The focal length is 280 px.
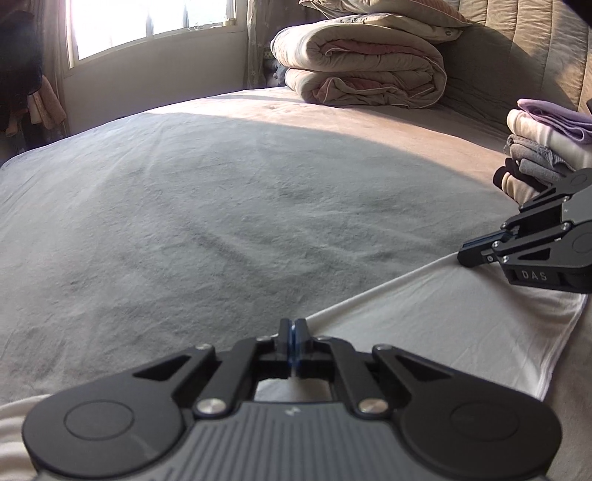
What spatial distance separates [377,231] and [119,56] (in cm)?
240.3

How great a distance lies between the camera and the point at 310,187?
0.997ft

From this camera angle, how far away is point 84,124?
5.123 feet

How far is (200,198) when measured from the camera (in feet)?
0.959

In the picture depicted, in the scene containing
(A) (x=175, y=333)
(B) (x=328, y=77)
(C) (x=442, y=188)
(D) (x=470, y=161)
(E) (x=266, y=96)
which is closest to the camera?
(A) (x=175, y=333)

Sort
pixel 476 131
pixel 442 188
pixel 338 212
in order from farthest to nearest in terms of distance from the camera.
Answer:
pixel 476 131 > pixel 442 188 > pixel 338 212

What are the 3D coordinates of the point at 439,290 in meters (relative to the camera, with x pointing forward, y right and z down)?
(0.185, 0.110, 0.022)

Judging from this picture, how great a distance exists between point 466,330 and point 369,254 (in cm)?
9.8

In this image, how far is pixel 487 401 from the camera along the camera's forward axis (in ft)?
0.170

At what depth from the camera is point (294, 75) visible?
0.840m

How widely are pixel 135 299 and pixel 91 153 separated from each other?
24.13 inches

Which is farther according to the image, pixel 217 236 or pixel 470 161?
pixel 470 161

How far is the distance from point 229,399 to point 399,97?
36.35 inches

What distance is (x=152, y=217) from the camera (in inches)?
10.57

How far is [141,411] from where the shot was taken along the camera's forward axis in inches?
2.05

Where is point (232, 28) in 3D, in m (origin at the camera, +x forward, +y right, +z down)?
(1.562, -0.466, -1.816)

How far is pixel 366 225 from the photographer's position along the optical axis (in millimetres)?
246

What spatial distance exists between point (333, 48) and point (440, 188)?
0.589m

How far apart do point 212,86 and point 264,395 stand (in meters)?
2.313

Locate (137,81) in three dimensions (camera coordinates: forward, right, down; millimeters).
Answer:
(1576, -1204, -1394)

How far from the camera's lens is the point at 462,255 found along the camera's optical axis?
0.200 metres

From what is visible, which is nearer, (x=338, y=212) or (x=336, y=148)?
(x=338, y=212)

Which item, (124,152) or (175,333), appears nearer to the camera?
(175,333)
